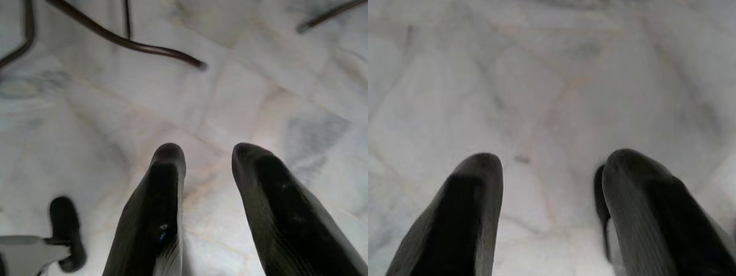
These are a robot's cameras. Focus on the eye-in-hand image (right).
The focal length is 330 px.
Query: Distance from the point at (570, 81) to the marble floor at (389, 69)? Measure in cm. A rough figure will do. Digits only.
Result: 45
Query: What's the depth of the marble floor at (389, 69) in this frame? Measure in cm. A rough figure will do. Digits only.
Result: 79
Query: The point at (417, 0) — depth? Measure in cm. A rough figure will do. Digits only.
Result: 80
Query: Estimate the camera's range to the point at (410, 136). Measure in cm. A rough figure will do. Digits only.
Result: 74
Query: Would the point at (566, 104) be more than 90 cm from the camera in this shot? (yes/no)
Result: No.
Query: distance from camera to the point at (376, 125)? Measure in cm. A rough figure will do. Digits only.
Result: 77
